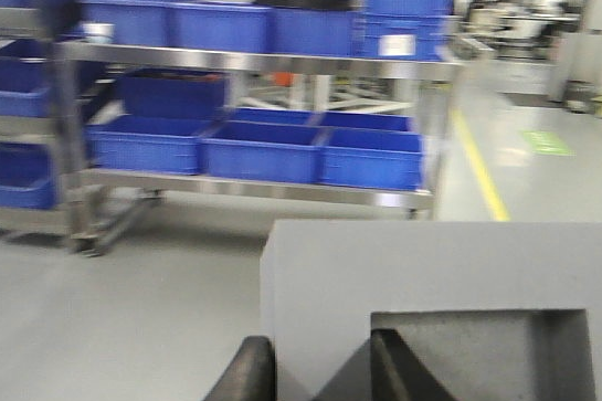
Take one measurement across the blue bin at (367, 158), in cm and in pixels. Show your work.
Physical size ~ 38.1 cm
Edges: (324, 156), (421, 162)
Apparent size = sqrt((421 - 324)**2 + (162 - 156)**2) = 97 px
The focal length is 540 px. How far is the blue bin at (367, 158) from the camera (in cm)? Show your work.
Distance = focal length * physical size / apparent size = 540 * 38.1 / 97 = 212.1 cm
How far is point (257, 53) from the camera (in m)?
2.02
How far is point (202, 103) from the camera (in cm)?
246.5
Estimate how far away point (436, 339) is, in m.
0.13
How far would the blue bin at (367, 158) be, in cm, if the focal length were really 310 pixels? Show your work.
Distance = focal length * physical size / apparent size = 310 * 38.1 / 97 = 121.8 cm
